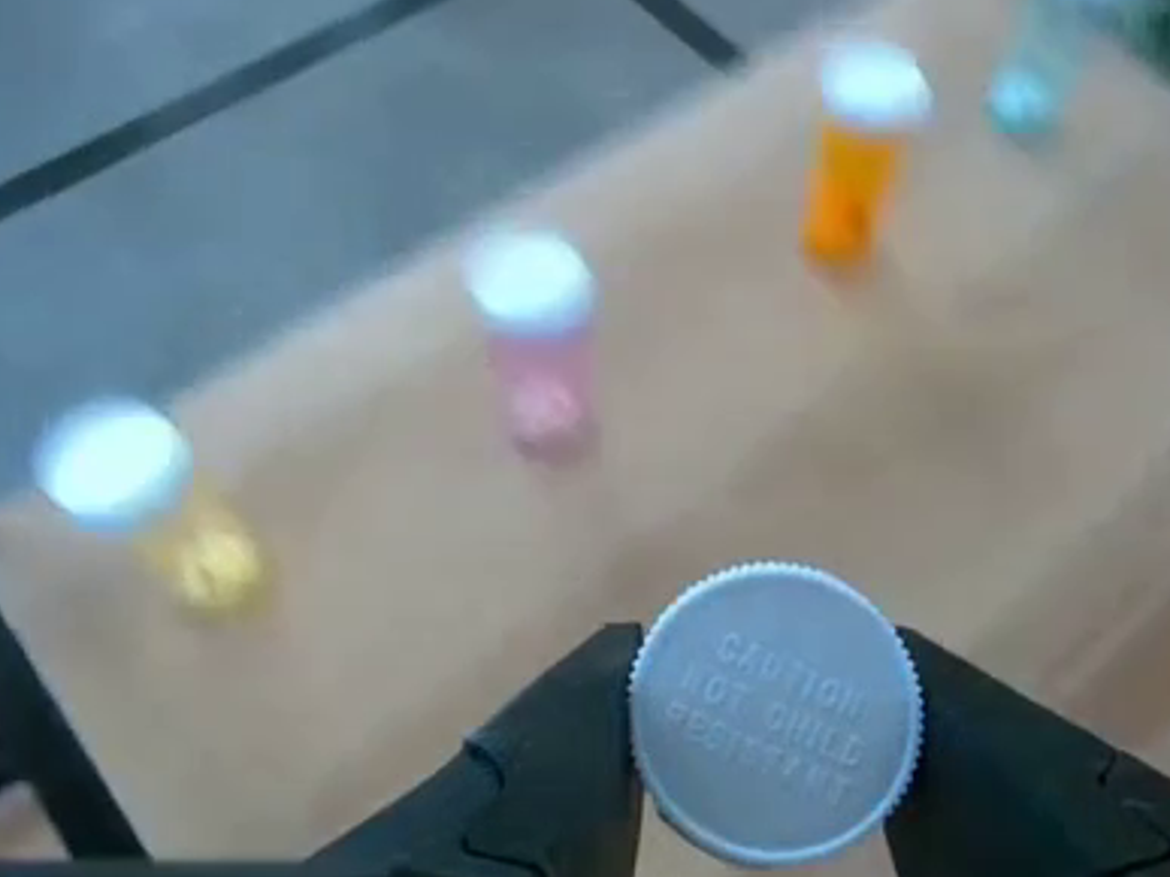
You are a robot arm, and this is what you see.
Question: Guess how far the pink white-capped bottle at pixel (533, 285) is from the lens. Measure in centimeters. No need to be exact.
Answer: 22cm

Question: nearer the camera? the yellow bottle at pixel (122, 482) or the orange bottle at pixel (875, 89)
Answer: the yellow bottle

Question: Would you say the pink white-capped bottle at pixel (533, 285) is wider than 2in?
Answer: no

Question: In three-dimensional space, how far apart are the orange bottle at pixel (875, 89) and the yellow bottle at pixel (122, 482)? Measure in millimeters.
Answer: 205mm

